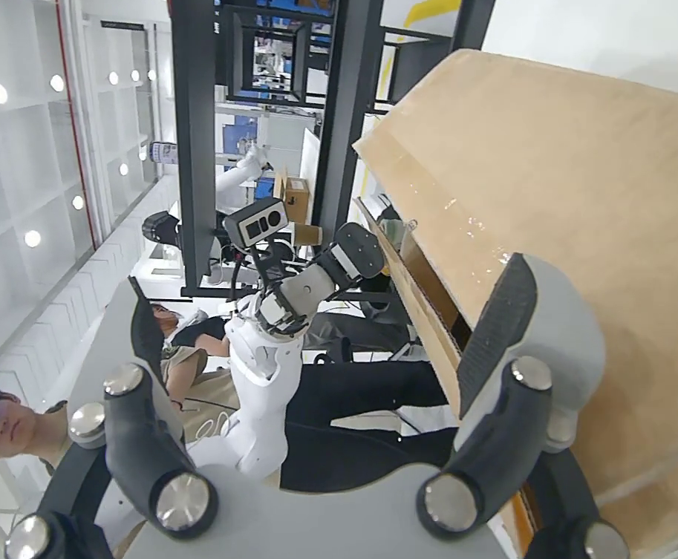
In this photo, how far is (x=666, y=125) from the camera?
0.129 metres

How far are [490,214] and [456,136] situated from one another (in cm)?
7.4

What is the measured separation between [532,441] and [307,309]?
0.321 m

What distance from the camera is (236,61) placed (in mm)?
1332

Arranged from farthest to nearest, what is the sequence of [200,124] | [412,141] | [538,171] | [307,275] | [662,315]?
[200,124] → [307,275] → [412,141] → [538,171] → [662,315]

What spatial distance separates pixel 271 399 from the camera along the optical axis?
21.73 inches

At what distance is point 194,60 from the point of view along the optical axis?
0.628 meters

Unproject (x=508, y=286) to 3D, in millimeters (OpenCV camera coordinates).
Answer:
(41, 3, 88)

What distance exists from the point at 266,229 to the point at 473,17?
0.889m

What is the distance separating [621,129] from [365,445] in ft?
3.025

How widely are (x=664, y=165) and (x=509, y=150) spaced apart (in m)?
0.065

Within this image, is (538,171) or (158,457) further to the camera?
(538,171)

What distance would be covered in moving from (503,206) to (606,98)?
6.8 centimetres

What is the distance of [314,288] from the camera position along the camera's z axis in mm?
379

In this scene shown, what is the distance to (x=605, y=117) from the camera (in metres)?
0.149

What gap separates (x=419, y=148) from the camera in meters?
0.244

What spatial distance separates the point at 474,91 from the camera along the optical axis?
0.721 ft

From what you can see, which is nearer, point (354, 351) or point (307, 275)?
point (307, 275)

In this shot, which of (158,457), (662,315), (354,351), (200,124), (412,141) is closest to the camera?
(158,457)

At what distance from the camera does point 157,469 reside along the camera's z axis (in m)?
0.064

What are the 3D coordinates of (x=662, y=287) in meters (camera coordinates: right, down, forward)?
(0.108, 0.004, 0.117)

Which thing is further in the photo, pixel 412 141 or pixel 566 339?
pixel 412 141

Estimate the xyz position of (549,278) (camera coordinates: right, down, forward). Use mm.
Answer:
(49, 0, 84)
